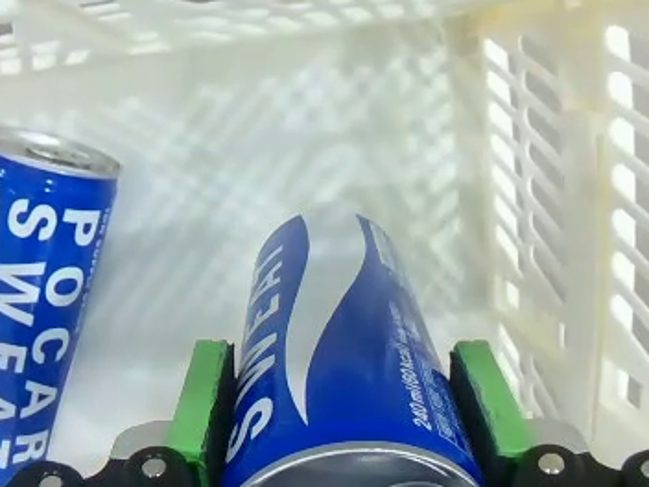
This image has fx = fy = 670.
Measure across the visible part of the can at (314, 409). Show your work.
Real size ≈ 4.2 cm
Endpoints: (234, 407), (458, 415)
Size in pixels = √((458 - 234)² + (415 - 407)²) = 224 px
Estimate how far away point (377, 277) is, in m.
0.153
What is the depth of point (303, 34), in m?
0.235
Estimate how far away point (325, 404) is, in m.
0.108
